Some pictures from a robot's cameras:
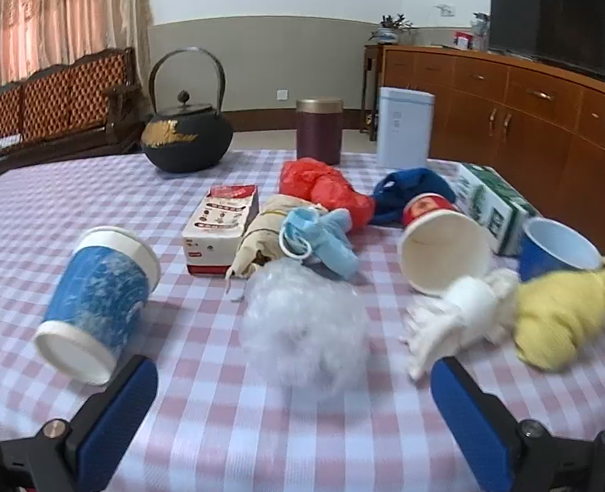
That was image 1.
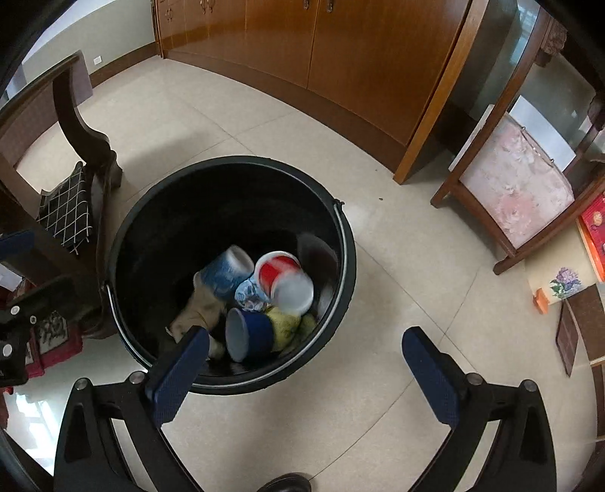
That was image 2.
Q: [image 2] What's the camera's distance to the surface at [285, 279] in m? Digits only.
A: 0.276
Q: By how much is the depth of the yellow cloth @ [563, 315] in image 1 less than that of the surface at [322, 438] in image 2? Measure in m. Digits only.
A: 0.159
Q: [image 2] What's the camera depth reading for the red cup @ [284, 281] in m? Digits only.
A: 0.276
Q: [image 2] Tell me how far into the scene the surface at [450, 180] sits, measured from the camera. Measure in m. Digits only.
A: 0.481
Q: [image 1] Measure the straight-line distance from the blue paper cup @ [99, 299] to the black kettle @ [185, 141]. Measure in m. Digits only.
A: 0.321
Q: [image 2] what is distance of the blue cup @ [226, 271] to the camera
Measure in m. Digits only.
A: 0.313
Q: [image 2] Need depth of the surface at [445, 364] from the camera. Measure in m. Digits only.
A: 0.072
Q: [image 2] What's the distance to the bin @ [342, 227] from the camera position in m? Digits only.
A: 0.203
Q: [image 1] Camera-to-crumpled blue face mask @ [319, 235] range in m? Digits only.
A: 0.237
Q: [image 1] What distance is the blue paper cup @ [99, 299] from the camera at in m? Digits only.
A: 0.156
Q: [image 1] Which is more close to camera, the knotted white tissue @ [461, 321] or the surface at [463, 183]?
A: knotted white tissue @ [461, 321]
